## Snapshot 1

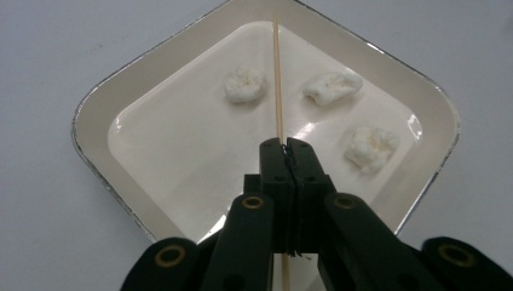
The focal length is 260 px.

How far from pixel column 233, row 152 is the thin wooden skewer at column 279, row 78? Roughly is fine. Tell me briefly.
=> roughly 6 cm
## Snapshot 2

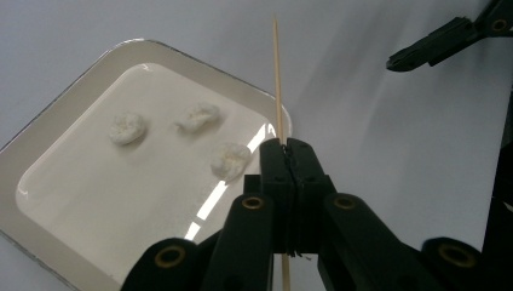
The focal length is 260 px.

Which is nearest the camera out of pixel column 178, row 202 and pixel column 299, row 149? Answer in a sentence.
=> Pixel column 299, row 149 is closer to the camera.
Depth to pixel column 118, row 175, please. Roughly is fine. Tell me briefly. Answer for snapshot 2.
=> Approximately 17 cm.
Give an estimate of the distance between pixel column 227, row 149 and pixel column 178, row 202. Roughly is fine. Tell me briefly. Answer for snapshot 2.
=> 4 cm or so.
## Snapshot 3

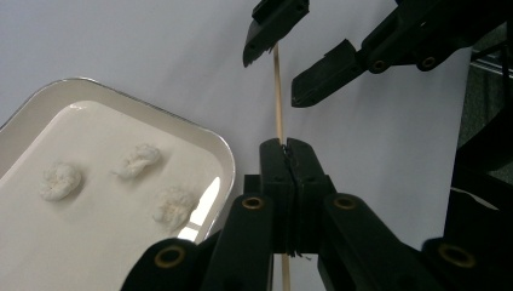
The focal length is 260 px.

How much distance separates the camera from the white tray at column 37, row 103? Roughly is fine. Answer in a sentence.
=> The depth is 17 cm.
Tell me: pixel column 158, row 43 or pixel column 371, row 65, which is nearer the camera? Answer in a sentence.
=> I'd say pixel column 371, row 65.
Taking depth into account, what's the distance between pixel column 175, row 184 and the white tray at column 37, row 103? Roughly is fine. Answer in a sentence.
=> I'd say 11 cm.
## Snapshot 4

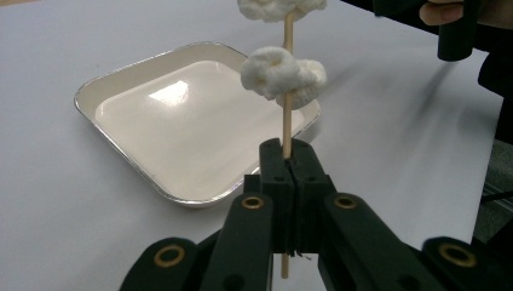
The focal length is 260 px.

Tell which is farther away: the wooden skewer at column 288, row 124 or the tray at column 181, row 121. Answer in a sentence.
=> The tray is more distant.
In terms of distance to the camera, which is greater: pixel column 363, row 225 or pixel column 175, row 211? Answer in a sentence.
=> Pixel column 175, row 211 is the more distant one.
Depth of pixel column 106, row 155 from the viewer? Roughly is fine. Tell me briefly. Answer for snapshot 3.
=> Somewhere near 17 cm.
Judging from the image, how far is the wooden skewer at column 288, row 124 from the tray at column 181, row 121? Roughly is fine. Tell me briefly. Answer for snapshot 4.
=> Estimated: 13 cm.
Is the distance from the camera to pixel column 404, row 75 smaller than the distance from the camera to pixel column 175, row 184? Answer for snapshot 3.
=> No.
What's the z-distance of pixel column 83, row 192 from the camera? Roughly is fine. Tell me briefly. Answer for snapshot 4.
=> Around 16 cm.
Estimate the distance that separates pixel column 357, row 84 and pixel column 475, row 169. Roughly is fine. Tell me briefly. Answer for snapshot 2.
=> approx 10 cm
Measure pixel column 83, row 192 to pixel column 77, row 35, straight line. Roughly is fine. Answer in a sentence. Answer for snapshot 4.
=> I'd say 21 cm.
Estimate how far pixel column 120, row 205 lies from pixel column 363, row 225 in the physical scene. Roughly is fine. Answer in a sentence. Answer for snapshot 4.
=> That's roughly 14 cm.
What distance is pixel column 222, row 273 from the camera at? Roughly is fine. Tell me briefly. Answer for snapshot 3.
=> About 5 cm from the camera.
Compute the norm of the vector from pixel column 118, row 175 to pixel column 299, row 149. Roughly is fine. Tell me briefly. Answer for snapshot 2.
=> Estimated: 13 cm.
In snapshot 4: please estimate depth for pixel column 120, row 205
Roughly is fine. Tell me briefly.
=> 16 cm, roughly.
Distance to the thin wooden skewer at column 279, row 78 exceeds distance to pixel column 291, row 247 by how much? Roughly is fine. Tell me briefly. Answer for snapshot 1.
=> About 7 cm further away.
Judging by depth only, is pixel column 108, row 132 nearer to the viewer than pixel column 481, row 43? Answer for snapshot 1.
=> Yes.
